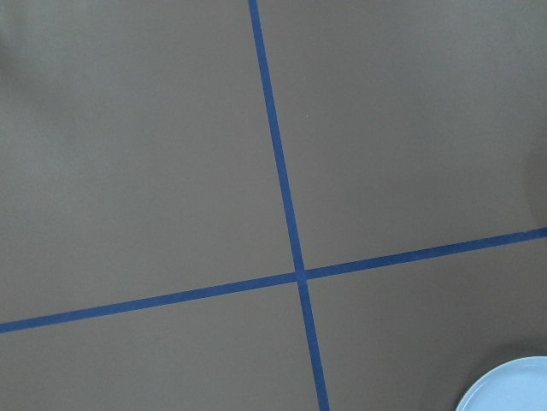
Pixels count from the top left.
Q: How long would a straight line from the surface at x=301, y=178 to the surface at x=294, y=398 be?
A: A string stretched from the surface at x=301, y=178 to the surface at x=294, y=398 would measure 8.9 inches.
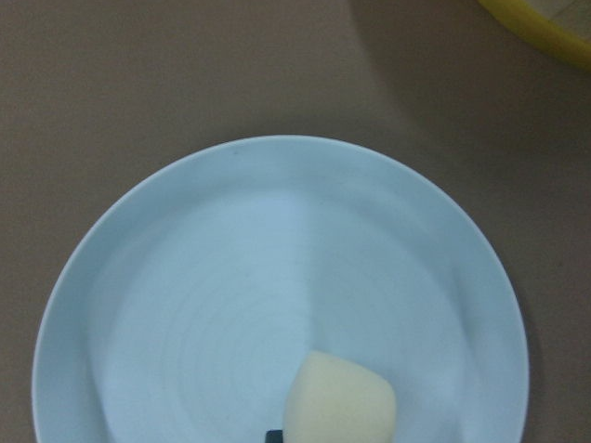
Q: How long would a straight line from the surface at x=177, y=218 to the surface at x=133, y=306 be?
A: A string stretched from the surface at x=177, y=218 to the surface at x=133, y=306 would measure 1.6 inches.
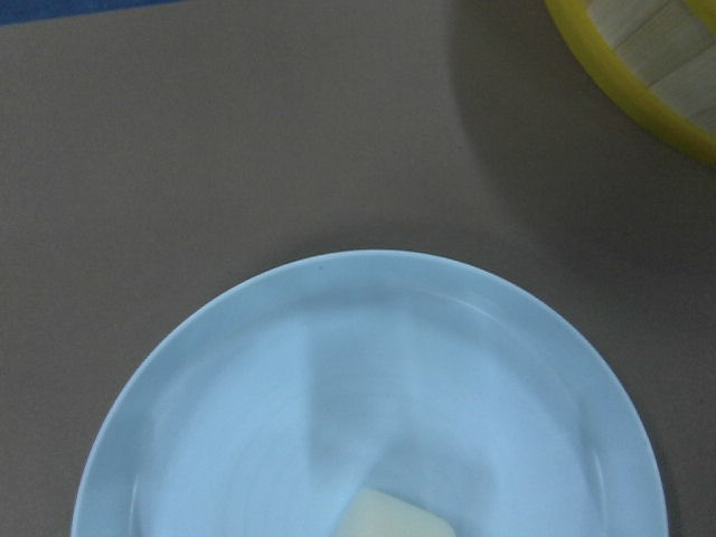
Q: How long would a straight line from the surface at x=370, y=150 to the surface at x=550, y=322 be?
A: A string stretched from the surface at x=370, y=150 to the surface at x=550, y=322 would measure 3.4 inches.
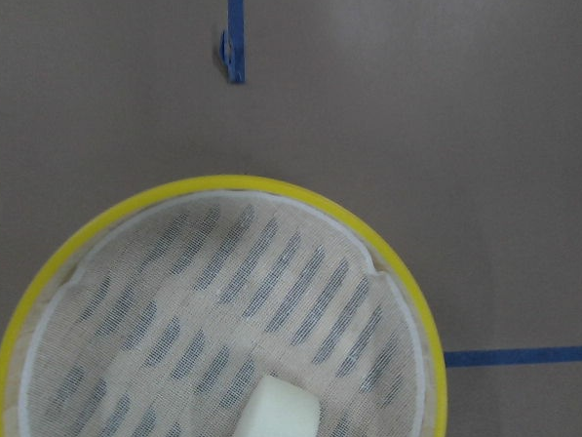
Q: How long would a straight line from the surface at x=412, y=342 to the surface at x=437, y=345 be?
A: A string stretched from the surface at x=412, y=342 to the surface at x=437, y=345 would measure 1.0 inches.
